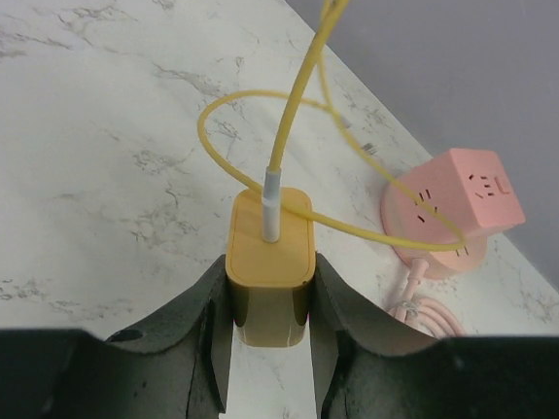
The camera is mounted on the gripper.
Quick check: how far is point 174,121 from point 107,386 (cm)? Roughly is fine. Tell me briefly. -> Just about 25cm.
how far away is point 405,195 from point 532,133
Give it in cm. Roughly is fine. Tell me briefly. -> I'd say 22cm.
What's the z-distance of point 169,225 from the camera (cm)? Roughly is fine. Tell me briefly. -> About 24cm from the camera.
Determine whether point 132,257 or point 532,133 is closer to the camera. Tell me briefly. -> Point 132,257 is nearer.
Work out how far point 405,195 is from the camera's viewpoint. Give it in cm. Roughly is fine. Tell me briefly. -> Roughly 29cm.
